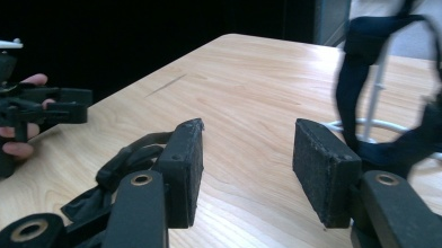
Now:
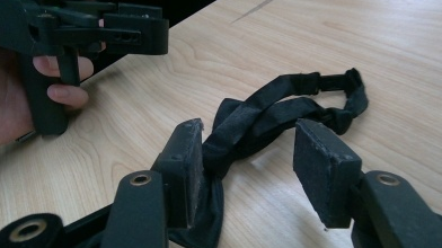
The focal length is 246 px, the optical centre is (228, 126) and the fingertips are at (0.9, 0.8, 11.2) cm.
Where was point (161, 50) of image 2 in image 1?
[82, 120]
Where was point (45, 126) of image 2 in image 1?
out of view
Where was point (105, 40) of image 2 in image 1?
[46, 116]
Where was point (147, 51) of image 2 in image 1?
[73, 121]
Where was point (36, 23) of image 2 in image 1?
[6, 111]
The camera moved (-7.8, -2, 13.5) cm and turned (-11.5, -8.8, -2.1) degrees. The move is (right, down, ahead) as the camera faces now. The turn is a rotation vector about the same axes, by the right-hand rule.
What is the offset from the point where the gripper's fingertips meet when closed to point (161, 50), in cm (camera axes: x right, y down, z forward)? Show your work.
Same point in image 1: (82, 120)
Lens distortion: small
Corrected for the turn = (82, 120) rotated by (11.5, 8.8, 2.1) degrees = (127, 67)
Shift in x = 127 - 161 = -34 px
Pixels from centre = 127 - 228 = -101 px
Depth = (focal length * move right - pixels from centre * move ahead) / shift = (246 * (-7.8) - (-101) * 13.5) / (-34) = (-1918.8 - (-1363.5)) / (-34) = -555.3 / (-34) = 16.3 cm
Right of the camera = (x - centre x) * depth / focal length = (161 - 228) * 16.3 / 246 = -4.4 cm
Down from the camera = (y - centre y) * depth / focal length = (50 - 126) * 16.3 / 246 = -5.0 cm
Offset = (right, down, depth) - fingertips = (-4.4, -5.0, 16.3) - (0.9, 0.8, 11.2) = (-5.3, -5.8, 5.1) cm
Is that point where the fingertips would close? no
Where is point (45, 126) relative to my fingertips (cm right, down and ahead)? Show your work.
Same point in image 1: out of view, so can't triangulate
Depth by eye: about 21.0 cm
Right of the camera: about -15.8 cm
Down from the camera: about 0.0 cm
Offset = (right, down, depth) - fingertips = (-15.8, 0.0, 21.0) - (0.9, 0.8, 11.2) = (-16.7, -0.8, 9.8) cm
Is that point where the fingertips would close? no
